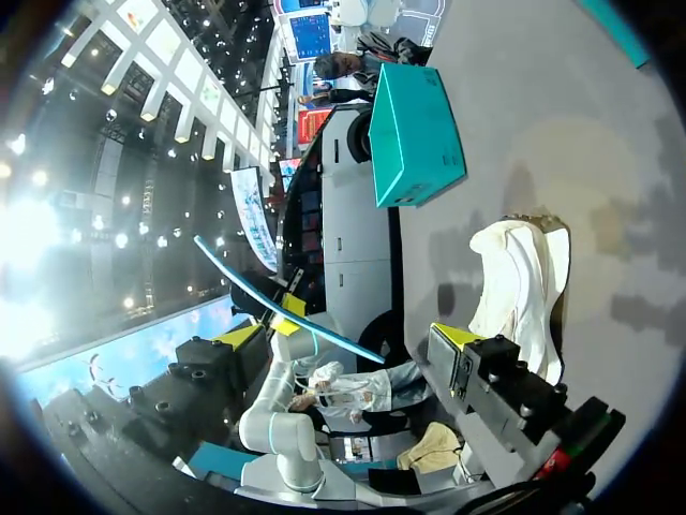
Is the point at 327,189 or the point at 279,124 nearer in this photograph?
the point at 327,189

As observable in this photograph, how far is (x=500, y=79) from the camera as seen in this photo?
0.221 meters

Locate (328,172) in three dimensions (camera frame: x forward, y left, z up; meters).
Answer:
(2.709, 0.243, 0.928)

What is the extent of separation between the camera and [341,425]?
2620 mm

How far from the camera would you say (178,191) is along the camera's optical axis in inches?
181.67

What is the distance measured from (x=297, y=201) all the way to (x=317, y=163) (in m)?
0.545

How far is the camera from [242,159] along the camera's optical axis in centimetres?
664.5

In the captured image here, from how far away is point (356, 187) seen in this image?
272.9 centimetres

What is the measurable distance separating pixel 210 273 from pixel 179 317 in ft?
5.802

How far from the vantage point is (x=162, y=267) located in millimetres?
4107

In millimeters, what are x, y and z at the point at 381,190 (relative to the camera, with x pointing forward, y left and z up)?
(759, -113, 194)

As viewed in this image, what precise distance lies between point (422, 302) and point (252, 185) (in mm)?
6685

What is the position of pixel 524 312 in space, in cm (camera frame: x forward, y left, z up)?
(17.0, -17.7, -6.6)

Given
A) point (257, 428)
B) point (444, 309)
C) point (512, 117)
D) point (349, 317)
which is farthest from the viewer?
point (349, 317)

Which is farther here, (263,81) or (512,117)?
(263,81)

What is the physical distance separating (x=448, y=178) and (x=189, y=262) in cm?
636.7

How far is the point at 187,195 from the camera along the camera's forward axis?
4918 millimetres

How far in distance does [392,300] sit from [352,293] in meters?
0.515

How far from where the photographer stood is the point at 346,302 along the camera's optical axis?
2700 mm

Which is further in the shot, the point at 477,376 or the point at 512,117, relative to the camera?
the point at 512,117

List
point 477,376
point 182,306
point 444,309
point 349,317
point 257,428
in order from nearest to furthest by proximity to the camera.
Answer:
point 477,376, point 257,428, point 444,309, point 349,317, point 182,306

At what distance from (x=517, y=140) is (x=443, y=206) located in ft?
1.035

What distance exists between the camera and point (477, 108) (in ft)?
1.019
